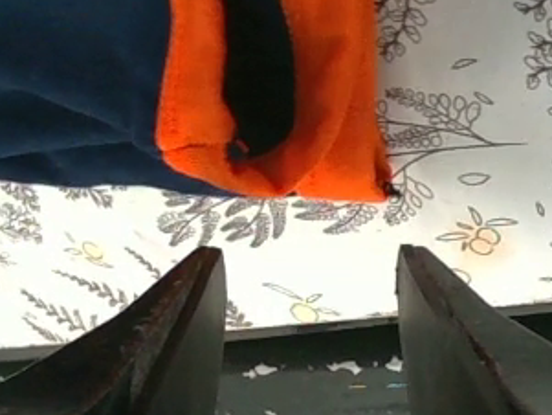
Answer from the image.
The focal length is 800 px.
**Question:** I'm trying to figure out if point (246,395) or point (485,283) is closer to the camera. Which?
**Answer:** Point (485,283)

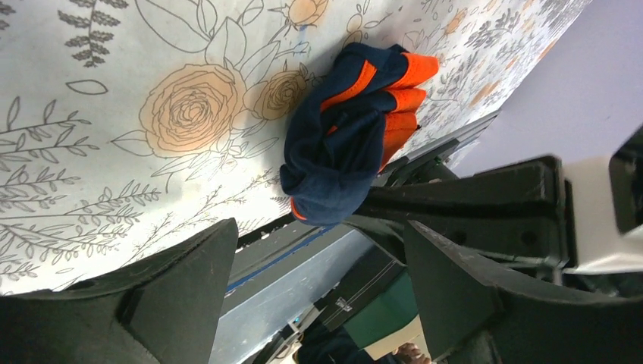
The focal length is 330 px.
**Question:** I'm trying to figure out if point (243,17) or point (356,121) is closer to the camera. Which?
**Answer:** Point (243,17)

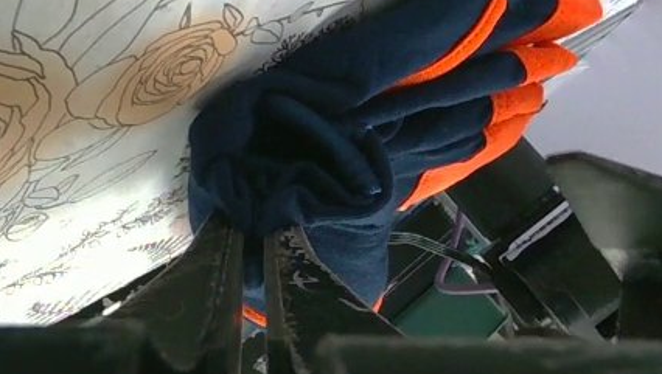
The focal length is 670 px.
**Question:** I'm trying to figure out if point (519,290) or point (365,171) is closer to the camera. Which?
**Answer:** Point (365,171)

